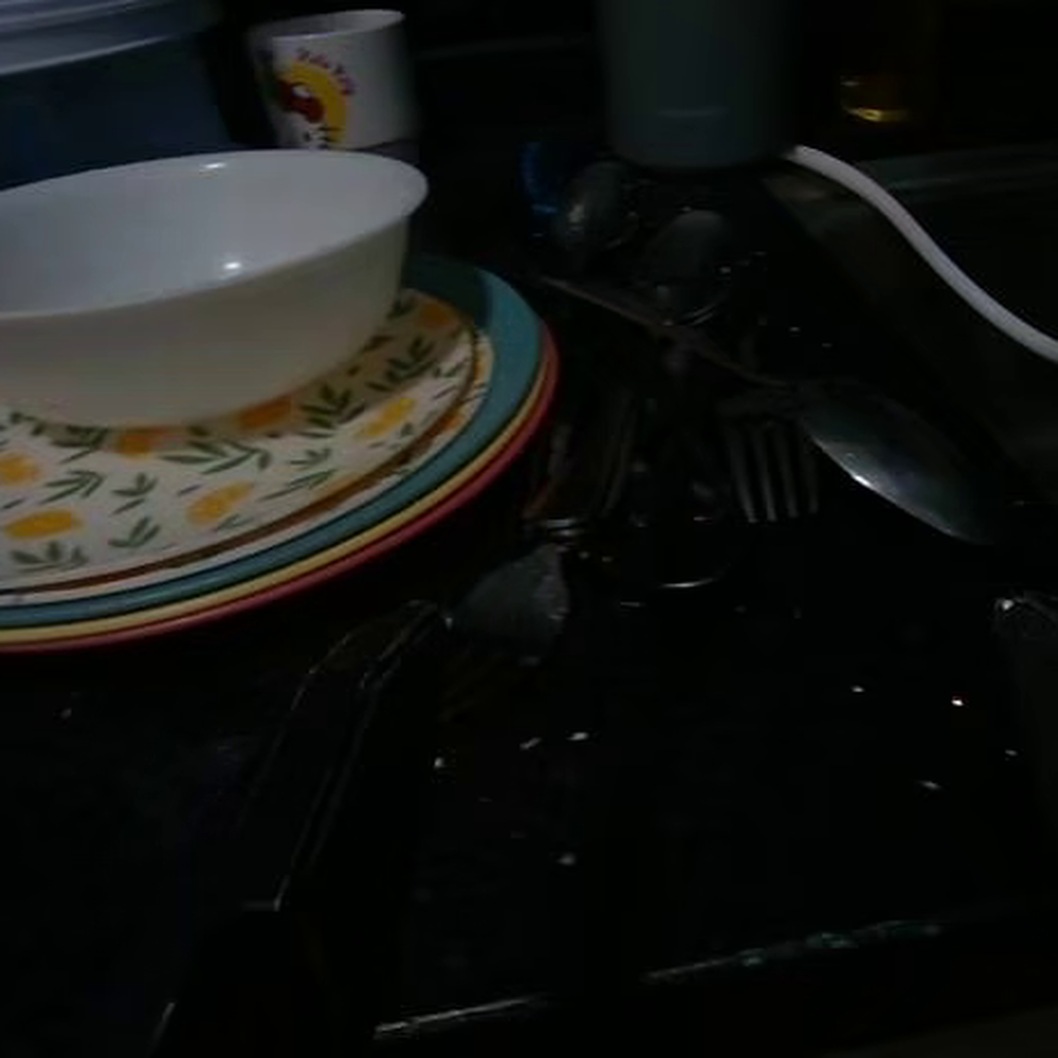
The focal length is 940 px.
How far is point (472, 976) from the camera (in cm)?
14.5
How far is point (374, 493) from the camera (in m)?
0.216
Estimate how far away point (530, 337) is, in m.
0.279
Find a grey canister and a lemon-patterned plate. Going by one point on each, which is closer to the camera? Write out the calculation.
Grey canister: pixel (695, 28), depth ≈ 45.2 cm
Lemon-patterned plate: pixel (33, 502), depth ≈ 22.4 cm
Depths: 22.4 < 45.2
Closer: lemon-patterned plate
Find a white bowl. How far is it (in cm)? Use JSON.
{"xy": [111, 324], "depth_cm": 21.8}
